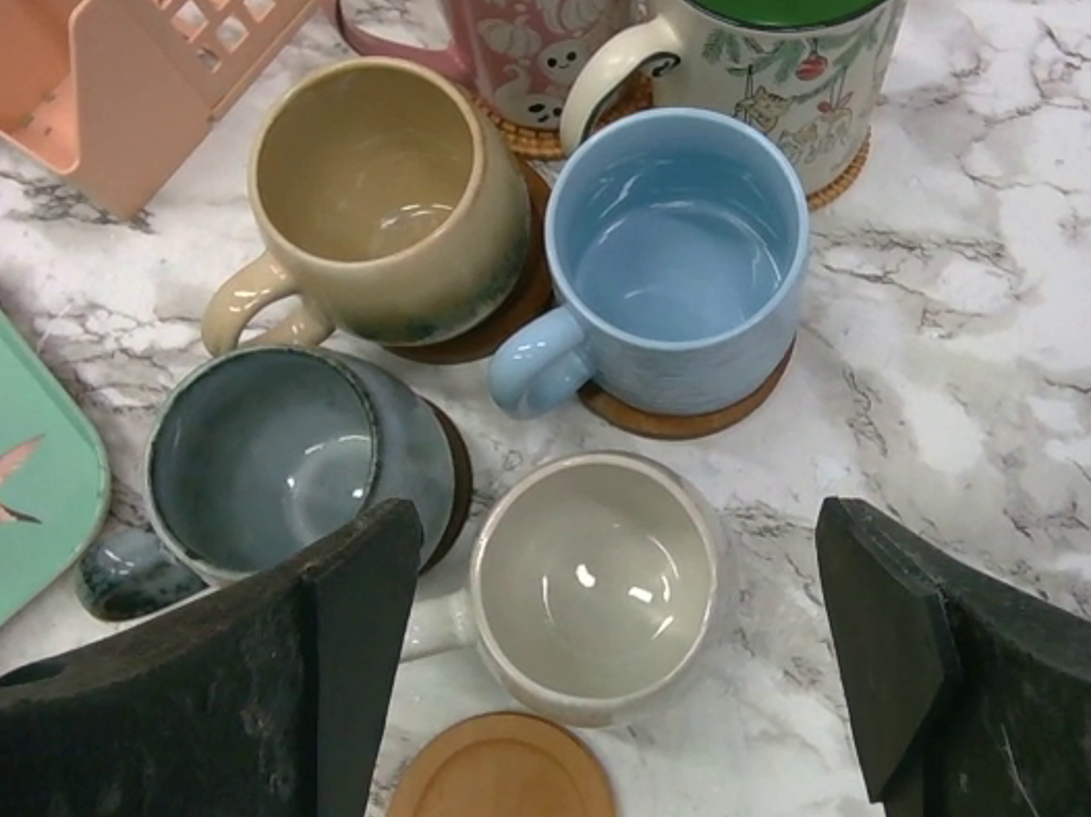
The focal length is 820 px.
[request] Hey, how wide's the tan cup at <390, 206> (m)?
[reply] 0.097 m.
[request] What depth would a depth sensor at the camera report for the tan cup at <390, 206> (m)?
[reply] 0.360 m.
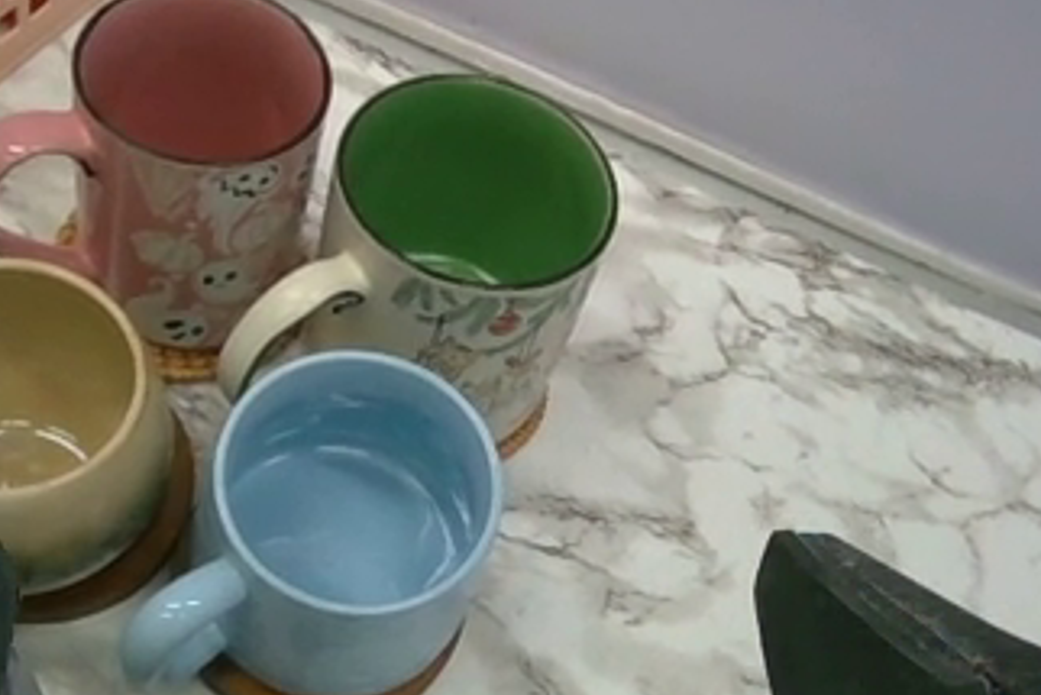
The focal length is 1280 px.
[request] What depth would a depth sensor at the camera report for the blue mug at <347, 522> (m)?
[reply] 0.478 m.
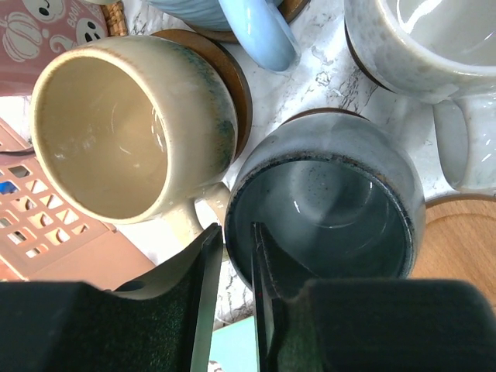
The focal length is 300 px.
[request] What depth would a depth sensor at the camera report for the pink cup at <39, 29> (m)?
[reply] 0.172 m.
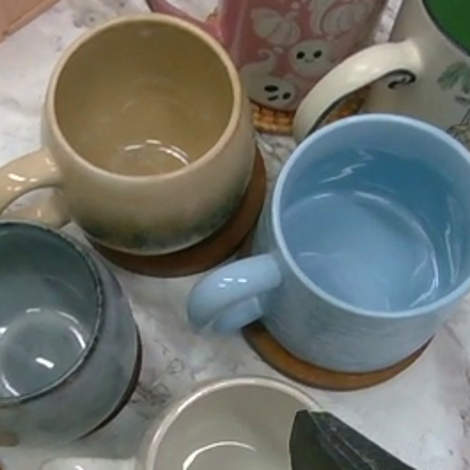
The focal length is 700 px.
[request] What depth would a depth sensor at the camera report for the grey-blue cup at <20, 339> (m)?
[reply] 0.356 m.
